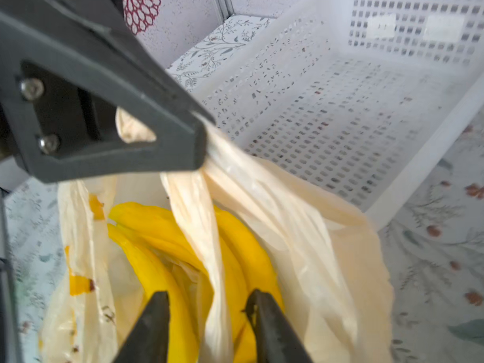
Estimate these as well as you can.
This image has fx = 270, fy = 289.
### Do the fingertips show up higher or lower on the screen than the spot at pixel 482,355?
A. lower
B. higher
B.

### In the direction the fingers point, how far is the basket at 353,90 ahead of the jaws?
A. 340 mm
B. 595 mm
A.

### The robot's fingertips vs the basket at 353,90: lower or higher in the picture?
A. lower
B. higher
A.

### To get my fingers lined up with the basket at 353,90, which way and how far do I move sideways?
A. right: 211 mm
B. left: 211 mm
A.

